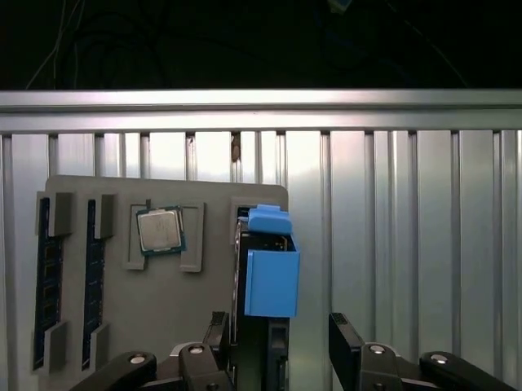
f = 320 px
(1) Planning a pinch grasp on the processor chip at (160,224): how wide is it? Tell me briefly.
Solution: Best guess: 3.6 cm.
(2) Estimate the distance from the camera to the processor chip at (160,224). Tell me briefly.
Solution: The depth is 26.3 cm.
